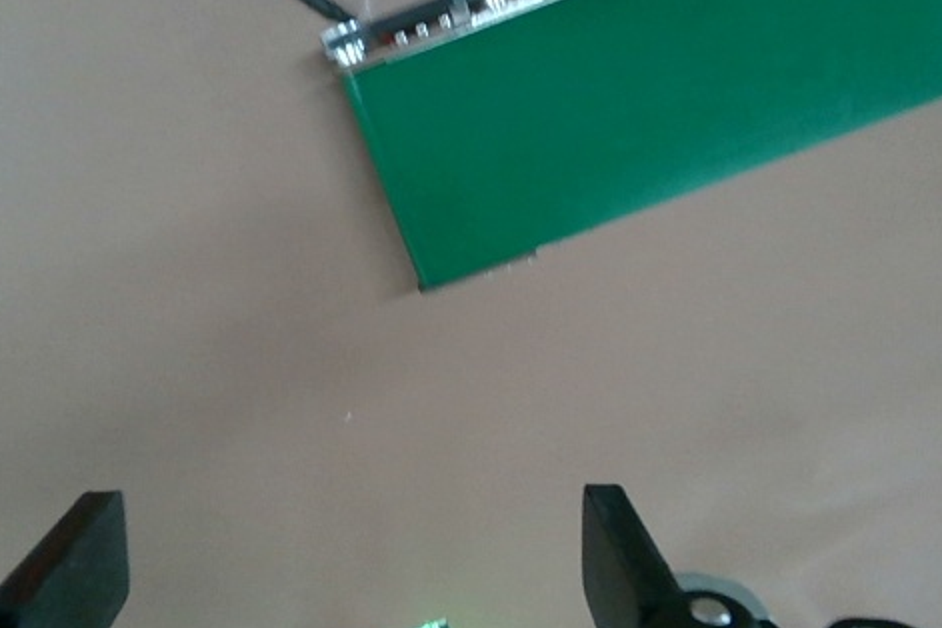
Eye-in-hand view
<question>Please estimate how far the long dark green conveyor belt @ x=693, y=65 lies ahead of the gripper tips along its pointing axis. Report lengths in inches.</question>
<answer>13.0 inches</answer>
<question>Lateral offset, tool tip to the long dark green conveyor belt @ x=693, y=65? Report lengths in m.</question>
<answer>0.187 metres to the right</answer>
